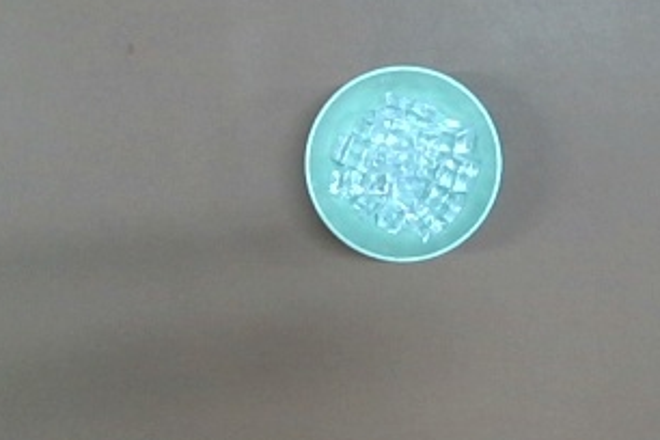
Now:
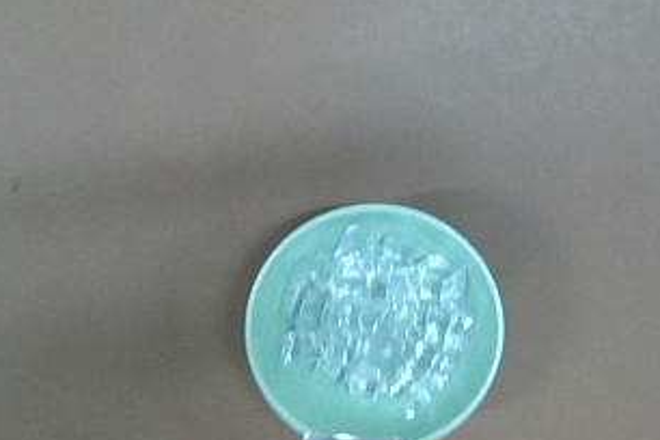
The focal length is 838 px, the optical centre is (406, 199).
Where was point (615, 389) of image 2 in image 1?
[586, 241]
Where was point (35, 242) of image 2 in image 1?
[141, 94]
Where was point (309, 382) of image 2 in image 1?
[351, 210]
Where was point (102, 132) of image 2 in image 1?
[200, 11]
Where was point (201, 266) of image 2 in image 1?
[269, 121]
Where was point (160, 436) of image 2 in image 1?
[226, 256]
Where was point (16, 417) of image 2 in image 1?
[114, 233]
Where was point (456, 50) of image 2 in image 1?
out of view
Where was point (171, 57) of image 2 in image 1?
out of view
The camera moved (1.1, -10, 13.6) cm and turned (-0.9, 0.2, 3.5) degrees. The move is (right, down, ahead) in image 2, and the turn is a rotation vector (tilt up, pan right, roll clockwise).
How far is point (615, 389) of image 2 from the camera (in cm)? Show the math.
In image 1: (586, 241)
Lens distortion: small
With the camera's turn undone = (586, 241) rotated by (0.9, -0.2, -3.5) degrees = (585, 217)
Parallax in y = 217 - 389 = -172 px
Pixels from centre = 217 - 199 = 18 px
Depth = (focal length · move down - pixels from centre · move ahead) / parallax = (838 · (-10) - 18 · 13.6) / (-172) = (-8380 - 244.8) / (-172) = -8624.8 / (-172) = 50.1 cm
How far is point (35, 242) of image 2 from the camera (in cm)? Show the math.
In image 1: (141, 94)
Lens distortion: small
With the camera's turn undone = (141, 94) rotated by (0.9, -0.2, -3.5) degrees = (131, 97)
Parallax in y = 97 - 242 = -145 px
Pixels from centre = 97 - 199 = -102 px
Depth = (focal length · move down - pixels from centre · move ahead) / parallax = (838 · (-10) - (-102) · 13.6) / (-145) = (-8380 - (-1387.2)) / (-145) = -6992.8 / (-145) = 48.2 cm
